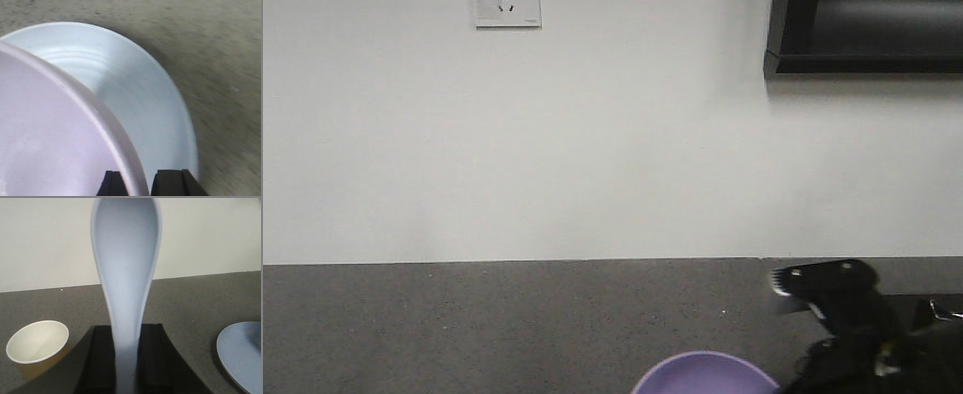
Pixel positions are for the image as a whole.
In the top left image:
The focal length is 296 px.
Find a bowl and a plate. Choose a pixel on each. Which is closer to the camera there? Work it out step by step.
Bowl: at (27, 171), depth ≈ 15.4 cm
Plate: at (134, 93), depth ≈ 24.3 cm
Compare the depths: 15.4 < 24.3
Closer: bowl
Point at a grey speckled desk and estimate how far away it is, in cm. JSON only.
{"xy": [254, 69], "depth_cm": 24.8}
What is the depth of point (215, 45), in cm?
25.9
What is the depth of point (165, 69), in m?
0.26
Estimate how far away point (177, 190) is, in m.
0.10
